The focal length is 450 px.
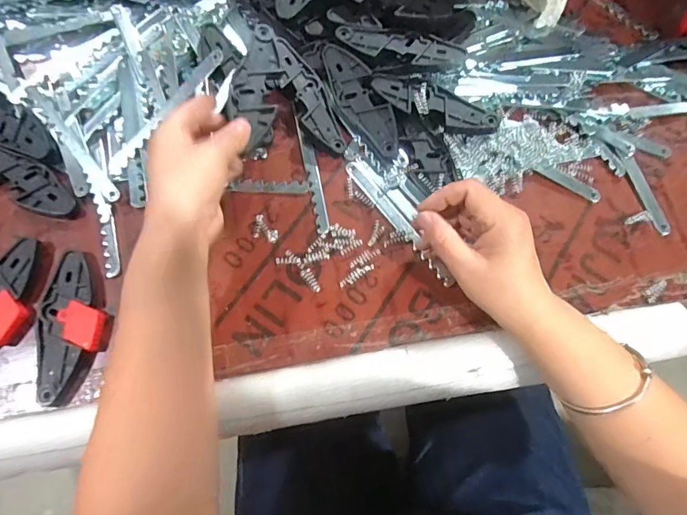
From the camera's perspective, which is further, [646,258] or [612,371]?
[646,258]

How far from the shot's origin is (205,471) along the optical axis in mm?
300

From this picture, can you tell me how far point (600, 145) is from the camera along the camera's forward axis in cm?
43.5

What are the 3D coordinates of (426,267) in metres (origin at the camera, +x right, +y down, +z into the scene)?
(0.073, 0.009, 0.399)

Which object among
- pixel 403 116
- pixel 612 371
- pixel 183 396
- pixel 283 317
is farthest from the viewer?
pixel 403 116

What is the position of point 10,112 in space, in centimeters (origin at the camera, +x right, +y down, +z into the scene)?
(-31.3, -13.7, 42.2)

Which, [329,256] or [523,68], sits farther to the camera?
[523,68]

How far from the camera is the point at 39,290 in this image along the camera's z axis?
376mm

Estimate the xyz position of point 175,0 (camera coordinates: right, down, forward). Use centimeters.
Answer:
(-17.0, -25.9, 45.4)

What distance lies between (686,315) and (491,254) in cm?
19.6

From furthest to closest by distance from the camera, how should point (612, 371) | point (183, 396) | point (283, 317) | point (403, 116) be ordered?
point (403, 116) > point (283, 317) > point (612, 371) > point (183, 396)

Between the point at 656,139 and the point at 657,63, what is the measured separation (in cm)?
9.2

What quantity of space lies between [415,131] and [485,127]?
0.209 feet

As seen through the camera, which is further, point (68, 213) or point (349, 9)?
point (349, 9)

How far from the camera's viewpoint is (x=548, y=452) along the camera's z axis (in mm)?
484

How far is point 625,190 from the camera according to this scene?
0.43 m

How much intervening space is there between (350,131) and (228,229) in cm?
15.0

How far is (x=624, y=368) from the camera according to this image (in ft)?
1.07

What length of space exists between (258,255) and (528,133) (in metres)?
0.28

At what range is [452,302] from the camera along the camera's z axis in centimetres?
39.0

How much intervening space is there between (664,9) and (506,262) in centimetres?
40.9

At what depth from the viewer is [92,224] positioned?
15.81 inches

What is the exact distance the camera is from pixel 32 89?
431 millimetres
